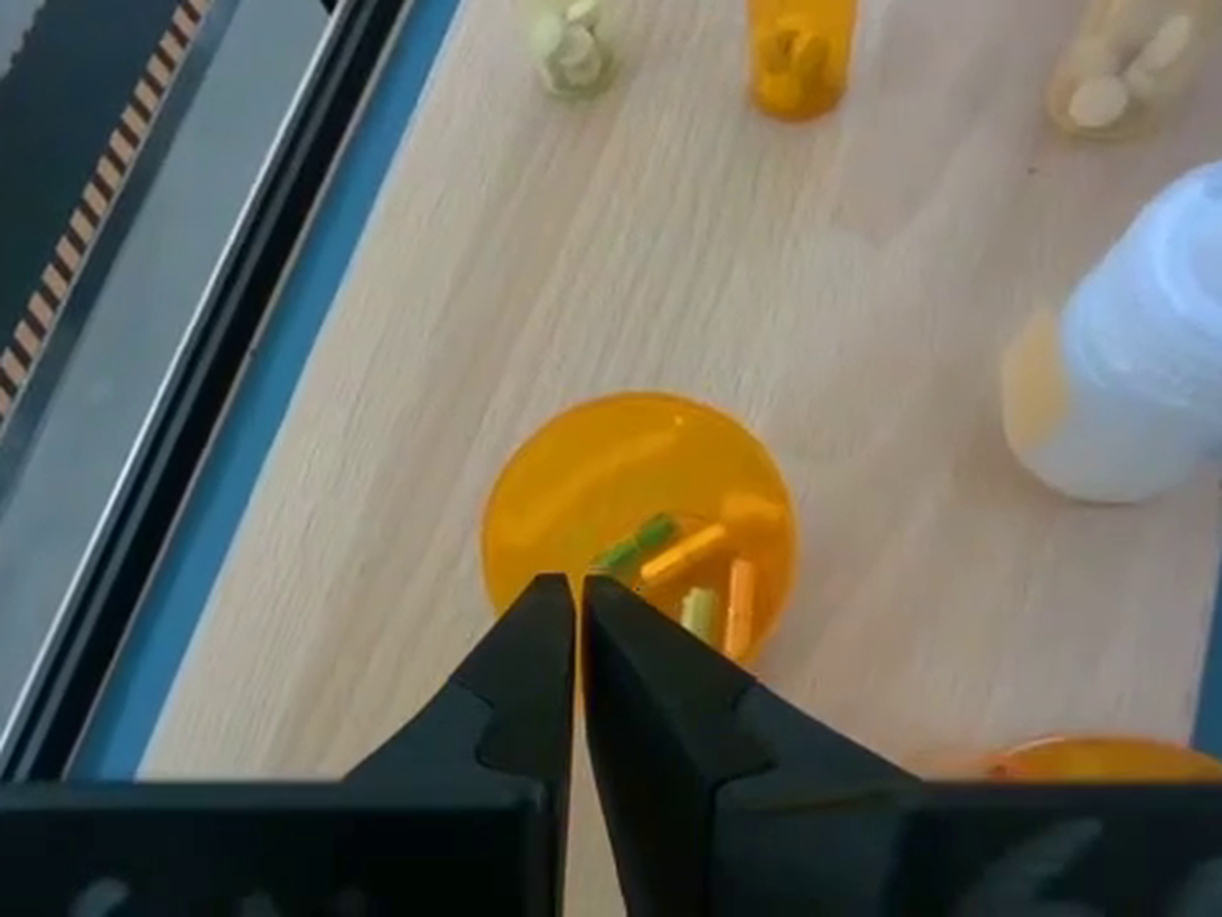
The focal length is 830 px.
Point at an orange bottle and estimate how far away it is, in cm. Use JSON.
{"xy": [813, 75], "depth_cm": 18.3}
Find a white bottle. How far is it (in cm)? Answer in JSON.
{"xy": [1151, 378], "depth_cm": 11.3}
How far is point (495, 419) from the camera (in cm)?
19.5
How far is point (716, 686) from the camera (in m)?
0.07
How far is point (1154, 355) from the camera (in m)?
0.11
